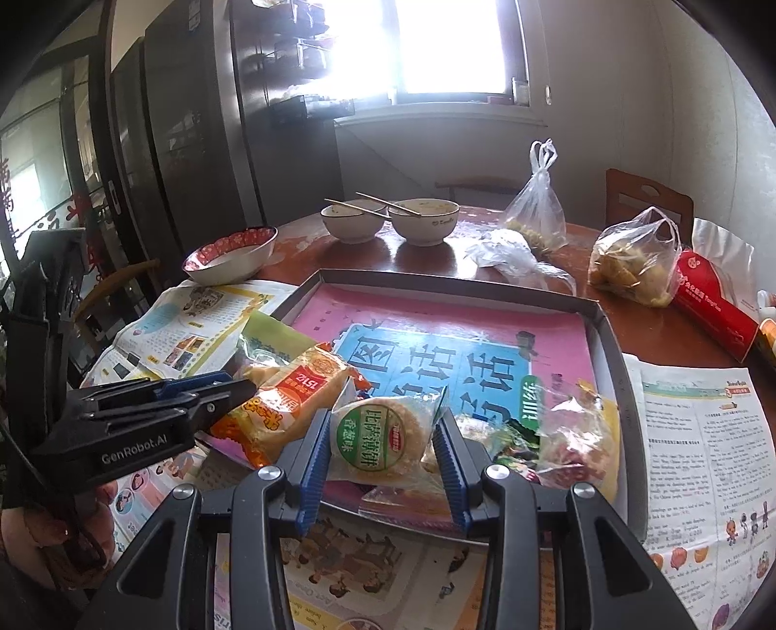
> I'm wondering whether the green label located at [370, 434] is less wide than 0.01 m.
no
